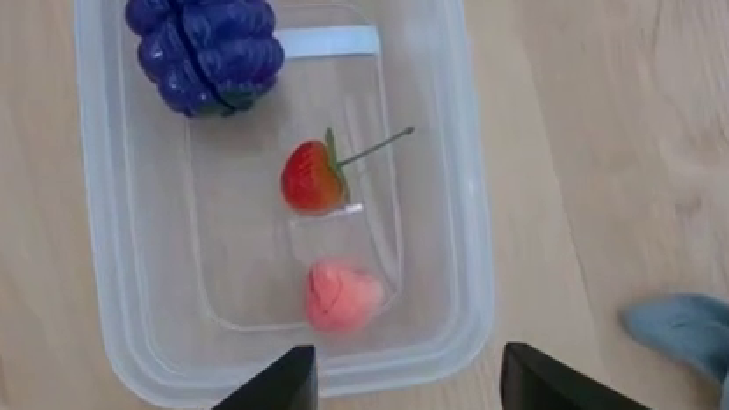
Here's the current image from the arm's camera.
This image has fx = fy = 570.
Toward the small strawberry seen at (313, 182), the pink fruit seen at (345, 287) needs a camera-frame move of 1.2 cm to the left, 3.9 cm up and 0.5 cm forward.
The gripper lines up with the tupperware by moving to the left.
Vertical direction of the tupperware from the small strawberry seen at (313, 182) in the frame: down
